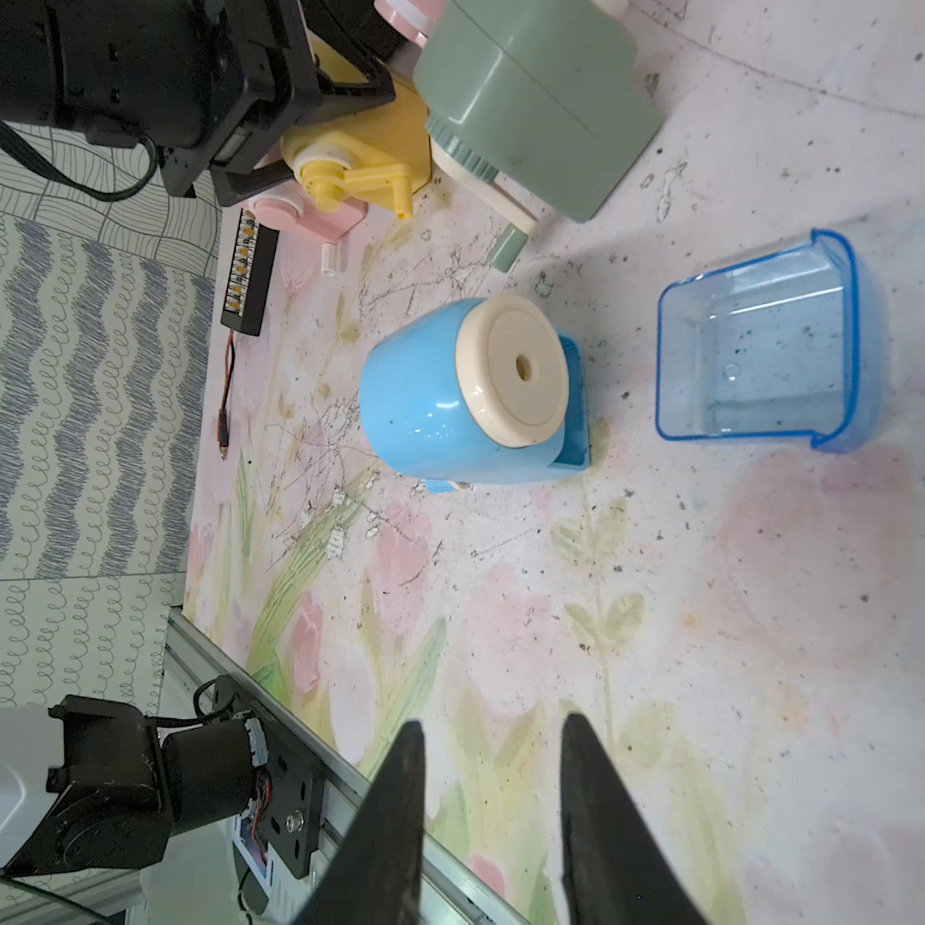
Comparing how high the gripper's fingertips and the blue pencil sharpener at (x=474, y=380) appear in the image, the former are lower.
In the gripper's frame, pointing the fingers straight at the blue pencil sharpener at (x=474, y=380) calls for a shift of 0.5 cm left and 3.3 cm up.
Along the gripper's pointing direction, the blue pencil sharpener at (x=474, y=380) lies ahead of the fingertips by 9.2 cm.
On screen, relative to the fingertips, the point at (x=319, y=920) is lower.
